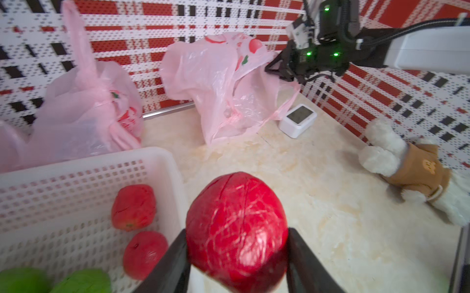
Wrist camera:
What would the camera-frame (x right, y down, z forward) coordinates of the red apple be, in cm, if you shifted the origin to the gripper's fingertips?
(-0.1, -2.3, -1.9)
